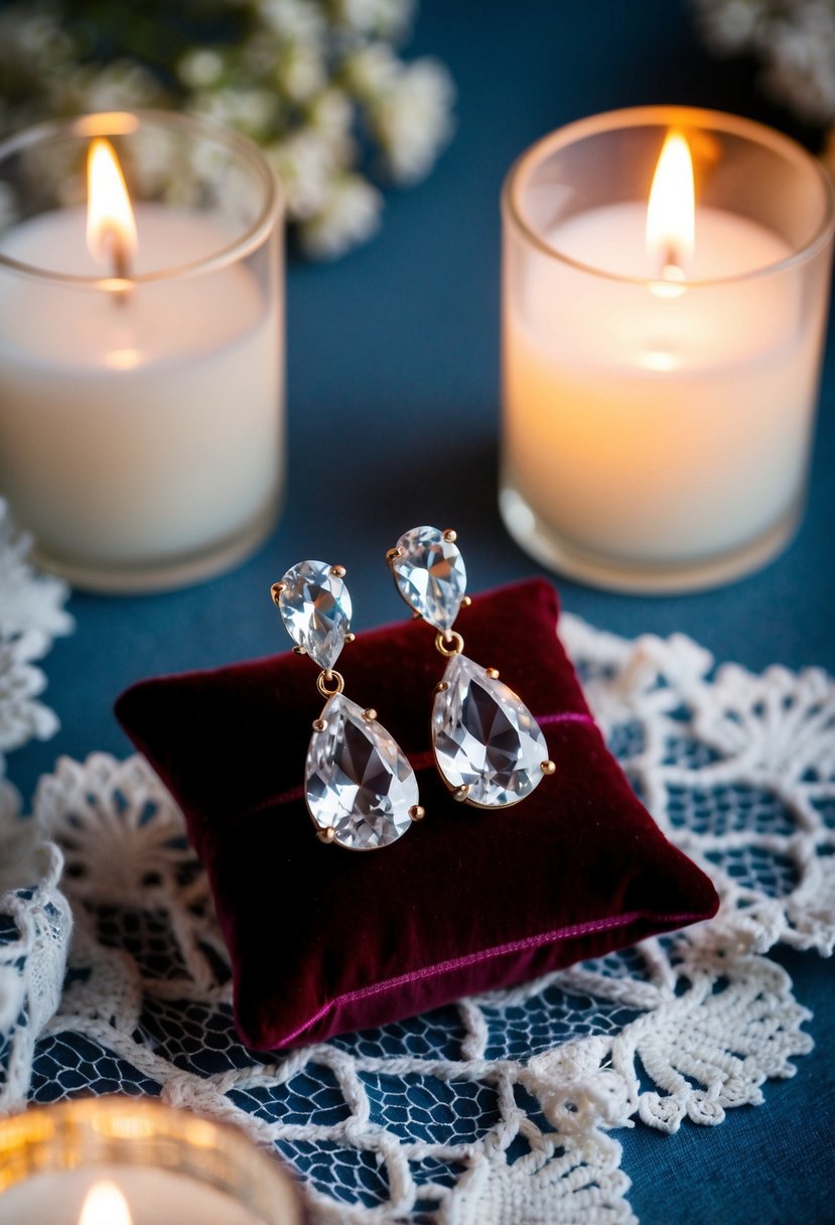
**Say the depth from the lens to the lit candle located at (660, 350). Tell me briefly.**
Estimated at 389 mm.

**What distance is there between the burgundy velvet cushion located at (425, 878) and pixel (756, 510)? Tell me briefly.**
Straight line: 115 mm.

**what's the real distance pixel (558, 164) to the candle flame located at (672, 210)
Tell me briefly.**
Just about 23 mm.

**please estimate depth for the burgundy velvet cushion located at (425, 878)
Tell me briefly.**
I'd estimate 327 mm.

